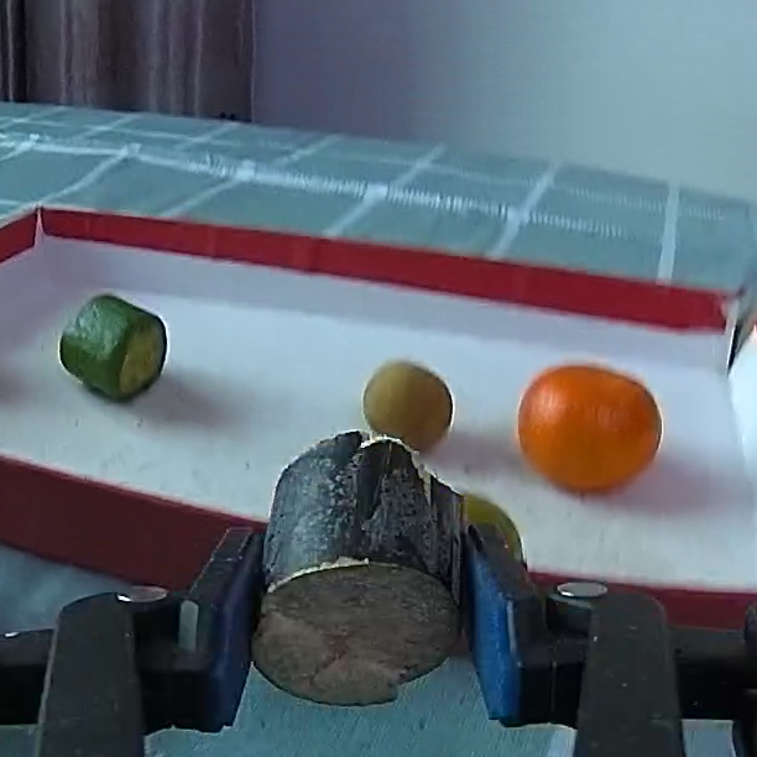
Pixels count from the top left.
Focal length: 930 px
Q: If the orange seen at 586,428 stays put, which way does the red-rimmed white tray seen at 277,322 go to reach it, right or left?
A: Right
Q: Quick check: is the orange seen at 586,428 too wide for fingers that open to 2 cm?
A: Yes
